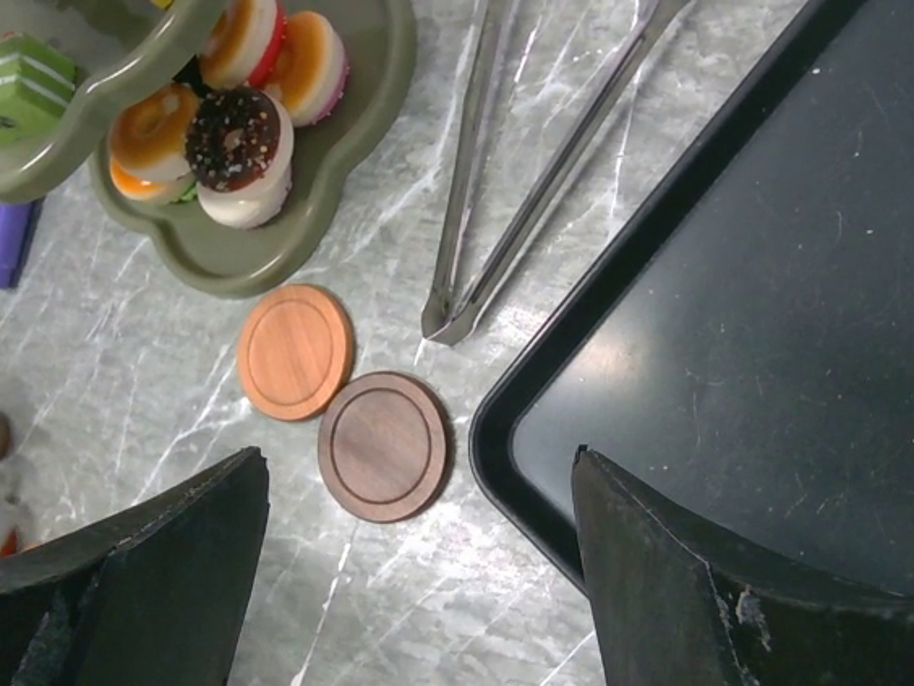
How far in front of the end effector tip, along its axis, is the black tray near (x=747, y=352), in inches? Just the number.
5.0
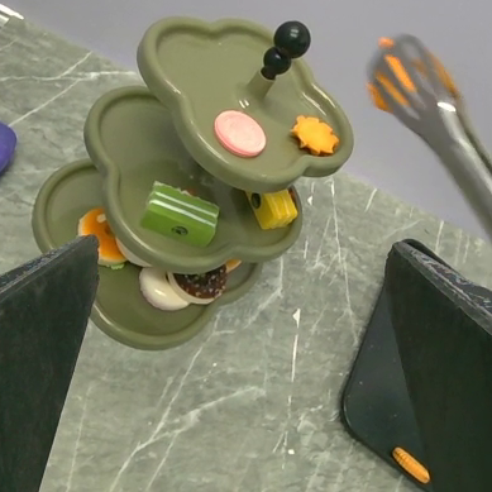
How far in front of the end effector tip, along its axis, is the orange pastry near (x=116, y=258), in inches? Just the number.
8.1
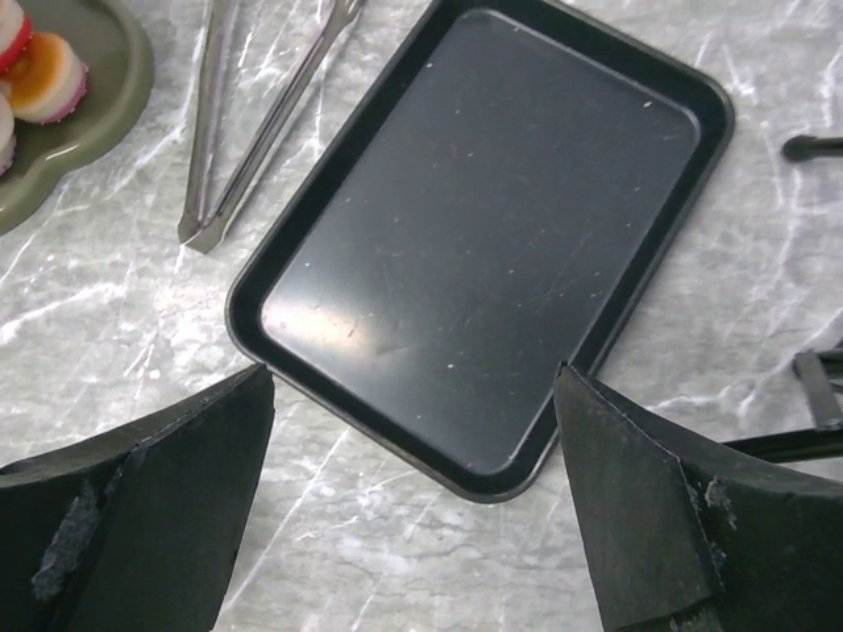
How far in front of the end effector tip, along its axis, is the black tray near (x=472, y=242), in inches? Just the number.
7.9
